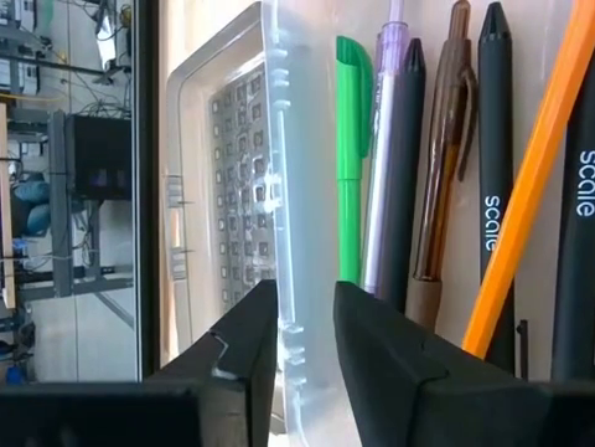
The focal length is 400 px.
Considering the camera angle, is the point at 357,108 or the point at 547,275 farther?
the point at 357,108

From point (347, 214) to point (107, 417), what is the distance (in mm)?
154

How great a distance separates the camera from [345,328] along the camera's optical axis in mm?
95

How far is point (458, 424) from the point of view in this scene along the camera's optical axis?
0.169ft

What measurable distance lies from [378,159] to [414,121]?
0.02 meters

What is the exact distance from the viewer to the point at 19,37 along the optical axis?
11.586 feet

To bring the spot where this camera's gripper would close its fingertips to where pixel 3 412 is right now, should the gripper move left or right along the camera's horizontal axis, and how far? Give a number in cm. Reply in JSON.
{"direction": "left", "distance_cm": 2.8}

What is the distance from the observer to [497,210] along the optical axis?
0.13 m

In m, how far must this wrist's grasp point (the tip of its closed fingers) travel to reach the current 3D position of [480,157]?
0.08

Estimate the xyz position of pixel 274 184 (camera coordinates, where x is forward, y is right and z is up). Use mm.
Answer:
(182, -11, 18)

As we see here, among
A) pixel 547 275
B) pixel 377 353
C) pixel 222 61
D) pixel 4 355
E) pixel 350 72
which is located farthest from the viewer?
pixel 4 355

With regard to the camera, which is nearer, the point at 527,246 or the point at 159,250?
the point at 527,246

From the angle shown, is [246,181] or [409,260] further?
[246,181]

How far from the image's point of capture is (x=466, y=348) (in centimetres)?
13.6

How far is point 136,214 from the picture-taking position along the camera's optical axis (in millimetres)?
377

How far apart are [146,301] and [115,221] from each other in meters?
2.93

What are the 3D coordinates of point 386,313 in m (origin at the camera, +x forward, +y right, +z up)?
(0.084, 0.018, -0.019)

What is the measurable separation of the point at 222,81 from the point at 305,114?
0.11 m

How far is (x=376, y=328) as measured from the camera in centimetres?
7.8

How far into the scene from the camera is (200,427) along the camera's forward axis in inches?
1.37

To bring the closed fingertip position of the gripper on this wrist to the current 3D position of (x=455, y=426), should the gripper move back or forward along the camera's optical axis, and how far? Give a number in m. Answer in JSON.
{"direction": "back", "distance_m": 0.058}

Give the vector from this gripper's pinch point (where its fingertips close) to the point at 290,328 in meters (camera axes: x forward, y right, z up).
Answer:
(0.068, -0.005, -0.026)

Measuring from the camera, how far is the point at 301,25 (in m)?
0.18

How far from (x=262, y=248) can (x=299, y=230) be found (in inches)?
2.84

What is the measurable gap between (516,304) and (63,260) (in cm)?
292.4

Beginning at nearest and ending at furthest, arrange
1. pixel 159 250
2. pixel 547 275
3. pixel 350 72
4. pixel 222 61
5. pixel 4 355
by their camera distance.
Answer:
pixel 547 275 < pixel 350 72 < pixel 222 61 < pixel 159 250 < pixel 4 355

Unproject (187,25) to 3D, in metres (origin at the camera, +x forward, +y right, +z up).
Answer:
(0.323, -0.090, 0.162)
